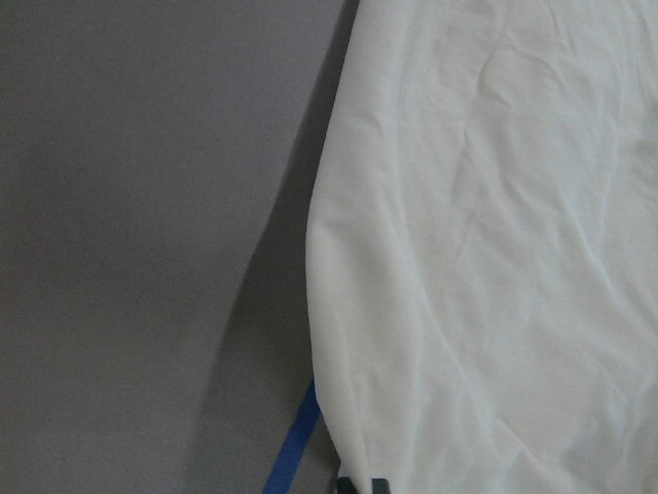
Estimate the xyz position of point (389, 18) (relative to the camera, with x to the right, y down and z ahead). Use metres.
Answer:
(0.024, -0.095, 0.197)

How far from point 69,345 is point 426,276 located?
0.447 ft

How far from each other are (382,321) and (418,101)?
0.10 m

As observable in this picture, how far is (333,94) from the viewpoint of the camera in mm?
194

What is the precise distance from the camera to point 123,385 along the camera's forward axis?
0.16 metres

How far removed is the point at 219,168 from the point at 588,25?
0.21m

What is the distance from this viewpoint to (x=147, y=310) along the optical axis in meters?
0.17

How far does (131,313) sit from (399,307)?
3.75 inches

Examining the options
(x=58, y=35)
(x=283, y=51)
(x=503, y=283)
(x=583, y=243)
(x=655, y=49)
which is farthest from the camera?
(x=655, y=49)

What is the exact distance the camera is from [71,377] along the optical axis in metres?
0.15

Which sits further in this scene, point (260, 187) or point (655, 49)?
point (655, 49)

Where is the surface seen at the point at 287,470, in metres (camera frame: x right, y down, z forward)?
(-0.016, 0.085, 0.184)

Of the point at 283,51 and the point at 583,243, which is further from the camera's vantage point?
the point at 583,243

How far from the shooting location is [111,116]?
0.16 meters

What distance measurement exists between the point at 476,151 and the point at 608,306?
119 millimetres

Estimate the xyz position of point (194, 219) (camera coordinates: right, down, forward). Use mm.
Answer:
(-48, -11, 172)

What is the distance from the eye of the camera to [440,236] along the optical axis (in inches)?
8.27

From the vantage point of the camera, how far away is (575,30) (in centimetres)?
24.7

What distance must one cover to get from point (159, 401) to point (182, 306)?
0.111ft

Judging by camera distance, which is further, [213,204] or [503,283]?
[503,283]

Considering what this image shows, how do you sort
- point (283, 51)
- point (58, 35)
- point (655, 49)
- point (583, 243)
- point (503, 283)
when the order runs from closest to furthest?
point (58, 35) → point (283, 51) → point (503, 283) → point (583, 243) → point (655, 49)

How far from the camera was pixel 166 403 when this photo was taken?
0.17 meters

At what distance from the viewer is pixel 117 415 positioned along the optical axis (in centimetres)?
16.1
